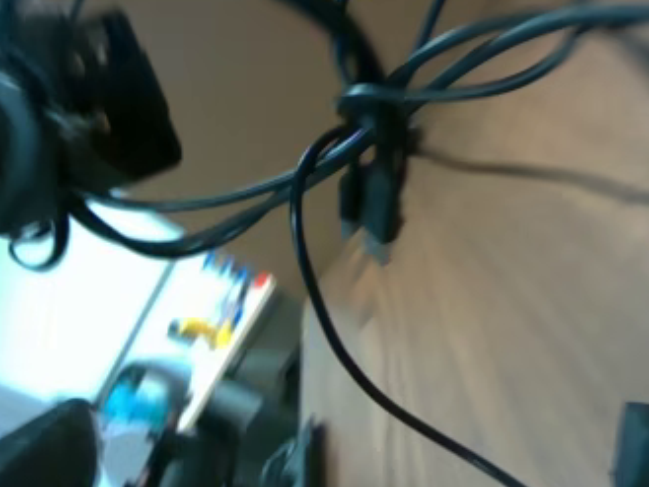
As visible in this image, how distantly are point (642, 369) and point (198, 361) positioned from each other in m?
2.337

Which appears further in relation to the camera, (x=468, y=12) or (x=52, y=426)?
(x=468, y=12)

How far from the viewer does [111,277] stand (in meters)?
2.582

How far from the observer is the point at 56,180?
205 mm

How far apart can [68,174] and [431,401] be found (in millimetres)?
371

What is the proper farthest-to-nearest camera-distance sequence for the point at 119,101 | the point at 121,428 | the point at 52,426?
the point at 121,428 → the point at 119,101 → the point at 52,426

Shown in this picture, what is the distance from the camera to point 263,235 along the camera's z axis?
1.057 metres

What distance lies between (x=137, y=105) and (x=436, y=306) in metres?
0.392

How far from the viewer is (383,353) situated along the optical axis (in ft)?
2.132

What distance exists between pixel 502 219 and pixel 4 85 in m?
0.427

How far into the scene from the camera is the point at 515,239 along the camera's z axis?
1.621 ft

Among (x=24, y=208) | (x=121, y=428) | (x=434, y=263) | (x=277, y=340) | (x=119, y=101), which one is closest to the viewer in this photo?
(x=24, y=208)

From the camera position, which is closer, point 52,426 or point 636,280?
point 52,426

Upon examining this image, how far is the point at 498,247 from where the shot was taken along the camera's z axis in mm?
519

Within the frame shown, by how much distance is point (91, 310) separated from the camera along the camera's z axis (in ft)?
8.595

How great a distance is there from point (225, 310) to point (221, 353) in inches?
6.34

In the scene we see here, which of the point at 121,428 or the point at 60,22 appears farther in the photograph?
the point at 121,428

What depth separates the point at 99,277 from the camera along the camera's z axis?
258.2 cm

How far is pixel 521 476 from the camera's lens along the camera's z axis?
36.0cm

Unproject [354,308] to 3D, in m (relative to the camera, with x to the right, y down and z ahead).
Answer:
(0.040, 0.082, 0.823)

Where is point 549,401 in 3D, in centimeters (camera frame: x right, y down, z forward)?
(13.0, 9.0, 36.7)

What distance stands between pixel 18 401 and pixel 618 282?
0.458 m

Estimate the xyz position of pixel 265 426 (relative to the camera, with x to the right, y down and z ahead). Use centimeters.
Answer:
(-23.5, 74.8, 270.6)
